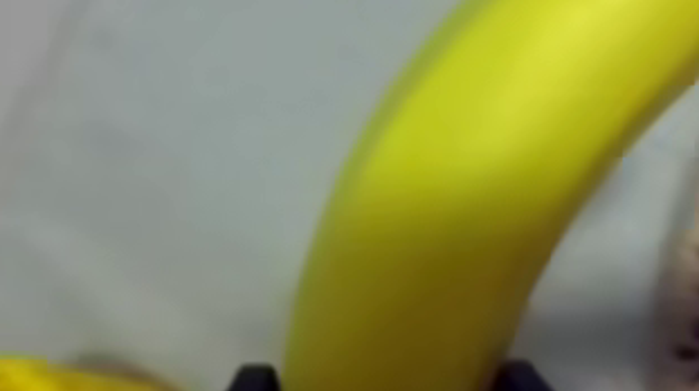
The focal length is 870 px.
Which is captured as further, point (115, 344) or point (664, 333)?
point (115, 344)

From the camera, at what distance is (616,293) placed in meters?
0.33

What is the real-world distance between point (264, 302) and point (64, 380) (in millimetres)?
112

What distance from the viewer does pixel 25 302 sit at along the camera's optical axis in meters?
0.46

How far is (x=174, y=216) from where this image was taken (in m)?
0.42

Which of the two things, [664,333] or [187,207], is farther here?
[187,207]

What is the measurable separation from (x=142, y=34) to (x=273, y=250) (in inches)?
5.49

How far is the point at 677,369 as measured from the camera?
30.8 centimetres

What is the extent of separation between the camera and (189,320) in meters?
0.41

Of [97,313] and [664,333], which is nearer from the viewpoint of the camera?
[664,333]

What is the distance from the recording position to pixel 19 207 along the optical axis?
473 millimetres

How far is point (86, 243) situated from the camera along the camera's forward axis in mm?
448

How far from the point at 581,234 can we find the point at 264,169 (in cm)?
14.8

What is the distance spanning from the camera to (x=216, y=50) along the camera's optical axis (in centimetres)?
42.0

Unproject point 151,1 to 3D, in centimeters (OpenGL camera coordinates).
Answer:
(-10.4, 10.2, -44.1)

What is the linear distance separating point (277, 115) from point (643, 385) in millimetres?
201

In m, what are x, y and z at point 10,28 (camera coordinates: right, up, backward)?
(-0.187, 0.093, -0.447)
